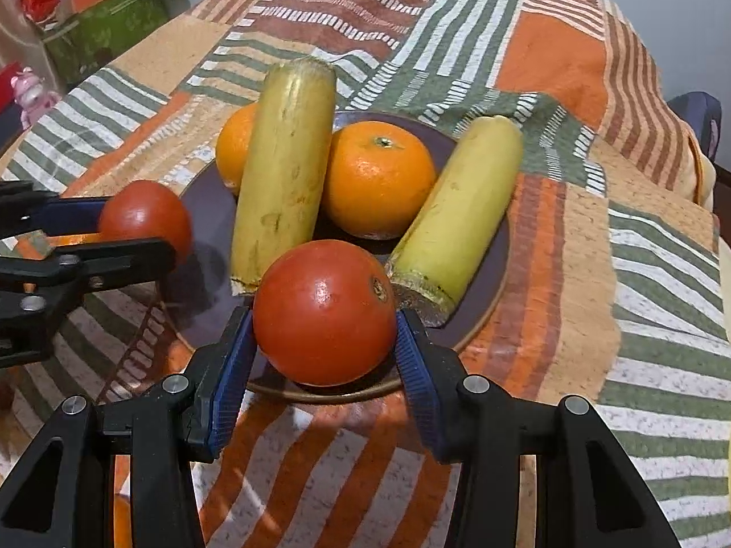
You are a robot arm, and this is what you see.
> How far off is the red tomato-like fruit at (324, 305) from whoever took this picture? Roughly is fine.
10 centimetres
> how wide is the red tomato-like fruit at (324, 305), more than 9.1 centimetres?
No
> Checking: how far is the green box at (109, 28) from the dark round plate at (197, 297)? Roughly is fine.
143 centimetres
